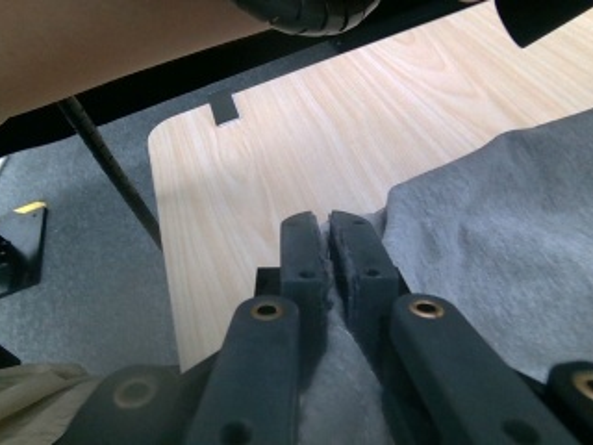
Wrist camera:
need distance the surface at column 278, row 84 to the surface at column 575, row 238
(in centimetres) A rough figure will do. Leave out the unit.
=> 27
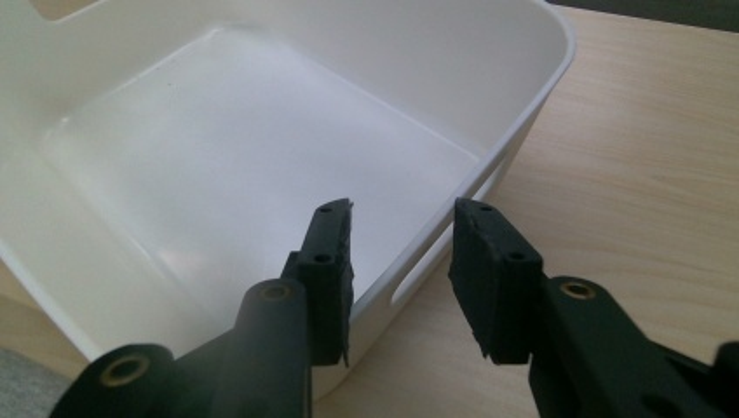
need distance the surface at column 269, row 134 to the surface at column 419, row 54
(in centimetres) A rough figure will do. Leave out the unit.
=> 11
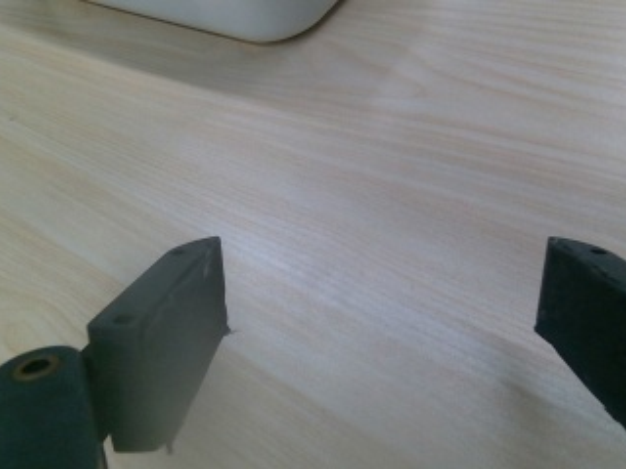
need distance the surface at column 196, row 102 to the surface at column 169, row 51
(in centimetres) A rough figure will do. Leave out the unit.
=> 5
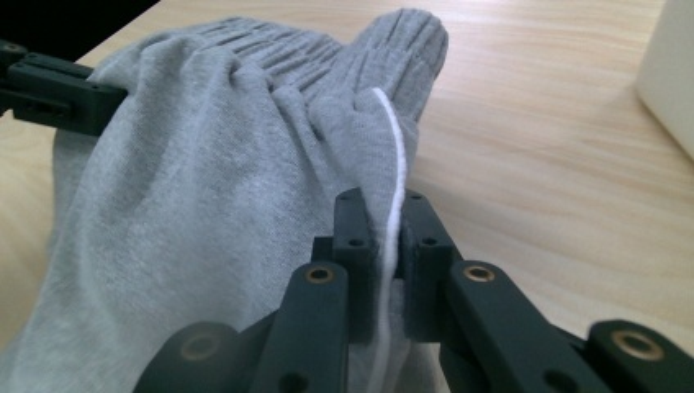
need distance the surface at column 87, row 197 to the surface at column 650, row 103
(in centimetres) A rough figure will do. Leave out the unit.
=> 27
